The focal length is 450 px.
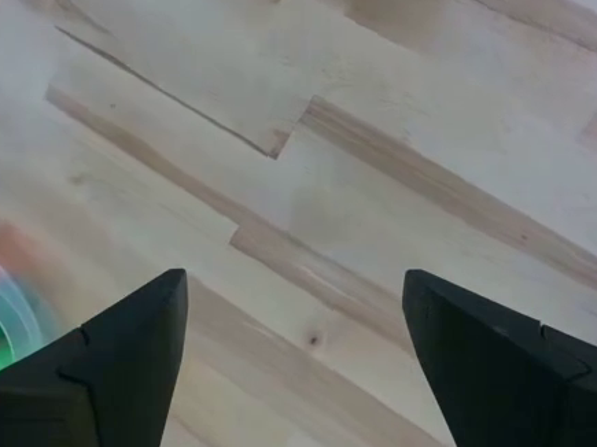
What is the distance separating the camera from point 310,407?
0.894 feet

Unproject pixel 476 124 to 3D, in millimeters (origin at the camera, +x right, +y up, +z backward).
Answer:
(94, 53, -241)

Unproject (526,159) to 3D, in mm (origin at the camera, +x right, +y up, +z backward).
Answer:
(118, 33, -240)

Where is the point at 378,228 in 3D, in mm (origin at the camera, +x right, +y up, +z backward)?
(44, -3, -255)

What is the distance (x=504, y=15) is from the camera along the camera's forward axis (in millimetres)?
234

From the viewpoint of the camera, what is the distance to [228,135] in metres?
0.262

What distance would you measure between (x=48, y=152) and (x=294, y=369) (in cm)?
21.0

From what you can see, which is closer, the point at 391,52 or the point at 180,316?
the point at 180,316

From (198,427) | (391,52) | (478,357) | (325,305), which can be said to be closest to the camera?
(478,357)

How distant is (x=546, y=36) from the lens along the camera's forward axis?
0.761ft

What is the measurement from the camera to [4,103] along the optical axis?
28.3 cm

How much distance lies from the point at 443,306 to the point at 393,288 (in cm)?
16.9

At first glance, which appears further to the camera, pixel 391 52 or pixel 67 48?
pixel 67 48

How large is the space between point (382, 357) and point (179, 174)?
0.161m

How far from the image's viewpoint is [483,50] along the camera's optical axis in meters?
0.237

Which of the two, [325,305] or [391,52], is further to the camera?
[325,305]

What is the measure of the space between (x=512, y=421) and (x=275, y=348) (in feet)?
0.686

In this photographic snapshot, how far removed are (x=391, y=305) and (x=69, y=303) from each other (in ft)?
0.686

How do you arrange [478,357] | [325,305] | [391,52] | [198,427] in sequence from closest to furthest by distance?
[478,357] → [391,52] → [325,305] → [198,427]

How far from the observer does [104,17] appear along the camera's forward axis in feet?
0.871

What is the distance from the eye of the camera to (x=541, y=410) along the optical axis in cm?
6.7

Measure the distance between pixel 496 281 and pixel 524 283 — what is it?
0.047 feet

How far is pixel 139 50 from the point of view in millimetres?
264
